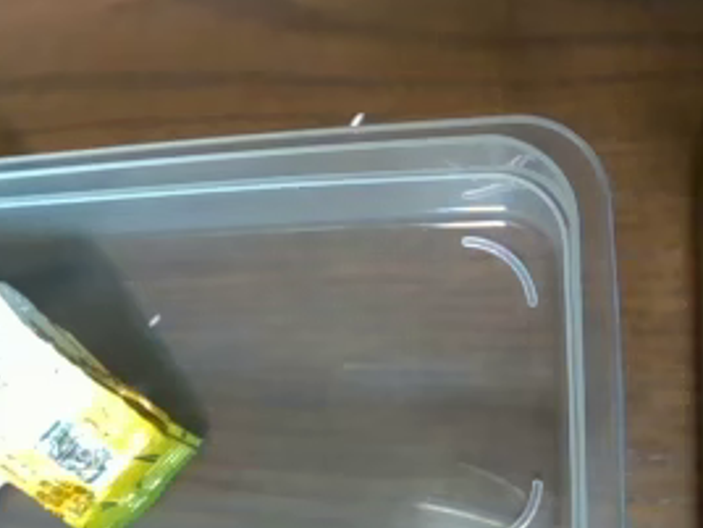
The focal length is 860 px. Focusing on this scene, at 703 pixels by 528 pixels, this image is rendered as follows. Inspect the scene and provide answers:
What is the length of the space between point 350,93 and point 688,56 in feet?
0.349

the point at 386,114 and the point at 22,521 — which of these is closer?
the point at 386,114

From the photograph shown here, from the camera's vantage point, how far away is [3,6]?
337 millimetres

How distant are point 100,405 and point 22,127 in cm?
12.5

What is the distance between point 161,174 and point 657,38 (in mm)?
161

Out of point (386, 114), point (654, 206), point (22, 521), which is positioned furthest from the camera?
point (22, 521)

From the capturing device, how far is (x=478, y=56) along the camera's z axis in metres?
0.289

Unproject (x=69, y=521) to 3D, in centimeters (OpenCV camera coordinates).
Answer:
(-10.0, 9.1, 29.1)

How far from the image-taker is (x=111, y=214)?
1.033 feet

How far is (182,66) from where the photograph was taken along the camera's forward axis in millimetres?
315

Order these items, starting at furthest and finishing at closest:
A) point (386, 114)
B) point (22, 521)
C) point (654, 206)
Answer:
point (22, 521) > point (386, 114) > point (654, 206)

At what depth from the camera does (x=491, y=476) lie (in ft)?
0.905

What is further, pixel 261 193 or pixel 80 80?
pixel 80 80

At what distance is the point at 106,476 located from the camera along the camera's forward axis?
28.5 centimetres

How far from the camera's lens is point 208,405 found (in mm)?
301

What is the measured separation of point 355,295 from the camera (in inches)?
11.47

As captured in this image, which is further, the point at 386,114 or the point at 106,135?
the point at 106,135

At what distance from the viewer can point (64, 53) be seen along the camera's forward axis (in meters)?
0.329

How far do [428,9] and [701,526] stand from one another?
184mm

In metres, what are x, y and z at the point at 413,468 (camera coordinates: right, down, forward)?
(0.020, 0.068, 0.282)

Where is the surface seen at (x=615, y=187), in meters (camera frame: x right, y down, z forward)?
(0.081, -0.023, 0.275)

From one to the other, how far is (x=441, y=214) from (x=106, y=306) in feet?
0.423

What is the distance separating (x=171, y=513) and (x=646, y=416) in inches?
6.45
